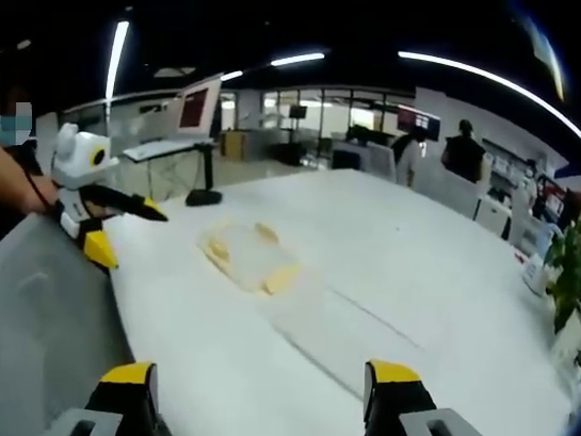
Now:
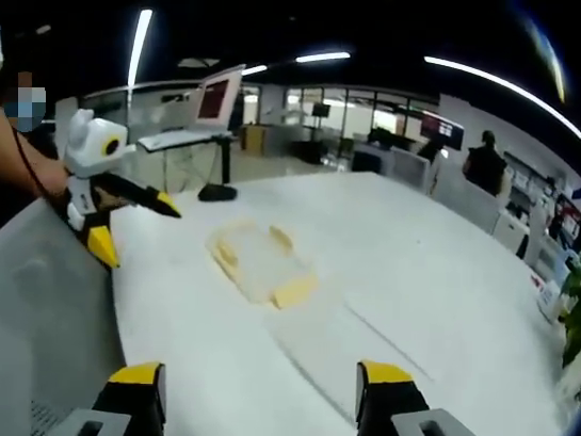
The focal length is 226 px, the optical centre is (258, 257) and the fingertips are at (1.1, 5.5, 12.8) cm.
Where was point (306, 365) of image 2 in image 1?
[303, 343]
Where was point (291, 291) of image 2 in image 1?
[280, 279]
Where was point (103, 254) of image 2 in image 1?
[101, 256]
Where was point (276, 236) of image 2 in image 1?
[262, 232]
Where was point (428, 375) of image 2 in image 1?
[422, 349]
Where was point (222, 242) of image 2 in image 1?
[214, 240]
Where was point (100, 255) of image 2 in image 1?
[98, 258]
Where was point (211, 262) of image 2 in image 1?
[203, 259]
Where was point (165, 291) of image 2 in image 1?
[163, 287]
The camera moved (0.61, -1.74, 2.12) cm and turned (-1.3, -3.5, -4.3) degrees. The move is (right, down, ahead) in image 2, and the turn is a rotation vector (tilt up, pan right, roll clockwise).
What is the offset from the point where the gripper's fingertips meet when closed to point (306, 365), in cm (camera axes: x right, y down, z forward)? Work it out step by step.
In image 1: (303, 343)
Lens distortion: too large to triangulate
Depth by eye ≈ 21.0 cm
Right of the camera ≈ 4.9 cm
Down from the camera ≈ 11.1 cm
From the fingertips = (right, down, depth) - fingertips = (4.9, 11.1, 21.0) - (1.1, 5.5, 12.8) = (3.8, 5.6, 8.2) cm
Would the fingertips close on that exact spot? no
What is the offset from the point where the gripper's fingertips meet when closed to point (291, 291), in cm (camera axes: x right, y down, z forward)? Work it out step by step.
In image 1: (280, 279)
Lens distortion: small
Without the rotation = (280, 279) rotated by (1.3, 3.5, 4.3) degrees = (292, 276)
Parallax in y = 276 - 291 = -15 px
Pixels from centre = 276 - 257 = 19 px
Depth = (focal length × move down - pixels from centre × move ahead) / parallax = (226 × (-1.74) - 19 × 2.12) / (-15) = (-393.24 - 40.28) / (-15) = -433.52 / (-15) = 28.9 cm
Right of the camera = (x - centre x) × depth / focal length = (291 - 258) × 28.9 / 226 = 4.2 cm
Down from the camera = (y - centre y) × depth / focal length = (291 - 257) × 28.9 / 226 = 4.3 cm
From the fingertips = (right, down, depth) - fingertips = (4.2, 4.3, 28.9) - (1.1, 5.5, 12.8) = (3.1, -1.2, 16.1) cm
Would the fingertips close on that exact spot? no
